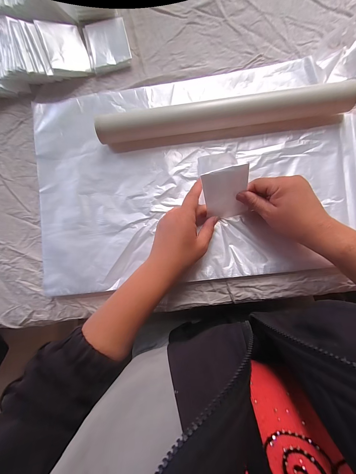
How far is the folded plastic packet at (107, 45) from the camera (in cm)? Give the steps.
Edge pixels: (101, 21), (114, 71)
Real size ≈ 8.7 cm
Apparent size = √((114 - 101)² + (71 - 21)²) = 52 px
Focal length ≈ 220 px
Distance from the camera = focal length · real size / apparent size = 220 · 8.7 / 52 = 36.8 cm
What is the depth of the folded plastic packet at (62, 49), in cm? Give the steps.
Edge pixels: (33, 21), (91, 72)
Real size ≈ 12.6 cm
Apparent size = √((91 - 33)² + (72 - 21)²) = 77 px
Distance from the camera = focal length · real size / apparent size = 220 · 12.6 / 77 = 36.0 cm
